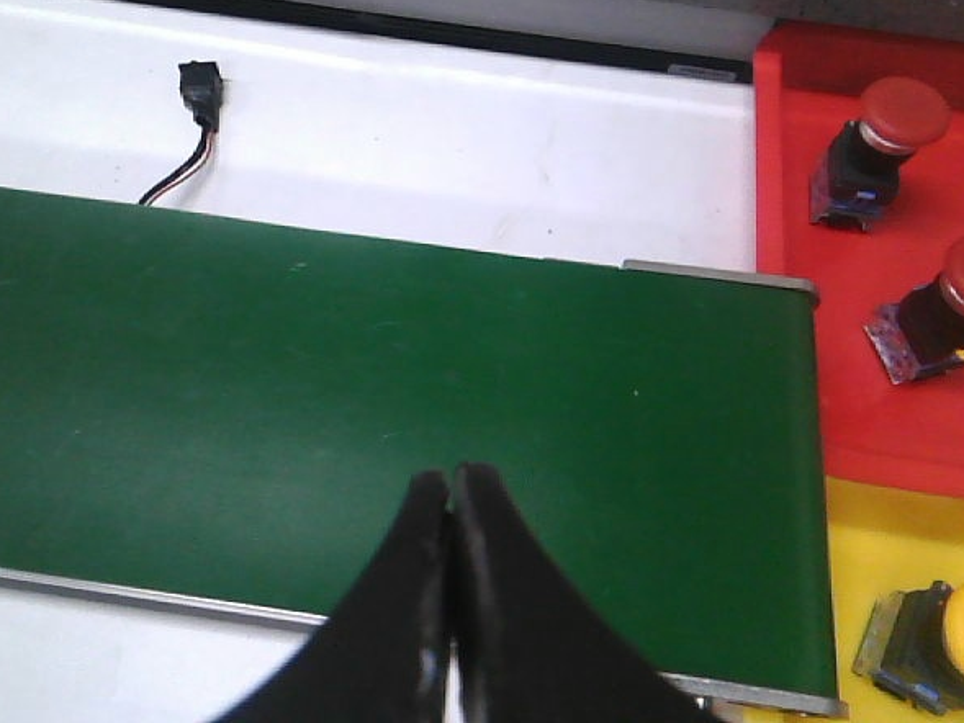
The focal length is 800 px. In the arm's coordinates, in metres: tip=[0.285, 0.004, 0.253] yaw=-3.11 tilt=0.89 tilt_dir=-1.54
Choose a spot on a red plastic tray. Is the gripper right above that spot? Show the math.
Red plastic tray: pixel (907, 435)
Going straight down, the gripper lands at: (472, 675)
Gap right in the image: about 0.197 m
Gap up in the image: about 0.103 m
Image right, in the arm's axes = (cos(yaw), sin(yaw)) = (cos(-3.11), sin(-3.11)) = (-1.000, -0.032)
Image up, in the arm's axes = (-sin(yaw), cos(yaw)) = (0.032, -1.000)
Move = gap right * image right + gap up * image up = 0.197 * (-1.000, -0.032) + 0.103 * (0.032, -1.000) = (-0.194, -0.109) m
Goal = tip + move = (0.285, 0.004) + (-0.194, -0.109) = (0.091, -0.105) m
Distance to move = sqrt((-0.194)^2 + (-0.109)^2) = 0.223 m
Lined up (within 0.02 m)? 0.223 >= 0.02, so no
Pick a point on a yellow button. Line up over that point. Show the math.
Yellow button: pixel (963, 607)
Going straight down, the gripper lands at: (472, 675)
Gap right in the image: about 0.160 m
Gap up in the image: about 0.017 m
Image right, in the arm's axes = (cos(yaw), sin(yaw)) = (cos(-3.11), sin(-3.11)) = (-1.000, -0.032)
Image up, in the arm's axes = (-sin(yaw), cos(yaw)) = (0.032, -1.000)
Move = gap right * image right + gap up * image up = 0.160 * (-1.000, -0.032) + 0.017 * (0.032, -1.000) = (-0.159, -0.022) m
Goal = tip + move = (0.285, 0.004) + (-0.159, -0.022) = (0.126, -0.018) m
Distance to move = sqrt((-0.159)^2 + (-0.022)^2) = 0.161 m
Lined up before moving (within 0.02 m)? 0.161 >= 0.02, so no
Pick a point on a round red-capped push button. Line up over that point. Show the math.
Round red-capped push button: pixel (907, 113)
Going straight down, the gripper lands at: (472, 675)
Gap right in the image: about 0.195 m
Gap up in the image: about 0.219 m
Image right, in the arm's axes = (cos(yaw), sin(yaw)) = (cos(-3.11), sin(-3.11)) = (-1.000, -0.032)
Image up, in the arm's axes = (-sin(yaw), cos(yaw)) = (0.032, -1.000)
Move = gap right * image right + gap up * image up = 0.195 * (-1.000, -0.032) + 0.219 * (0.032, -1.000) = (-0.188, -0.225) m
Goal = tip + move = (0.285, 0.004) + (-0.188, -0.225) = (0.097, -0.221) m
Distance to move = sqrt((-0.188)^2 + (-0.225)^2) = 0.293 m
Lined up before moving (within 0.02 m)? 0.293 >= 0.02, so no
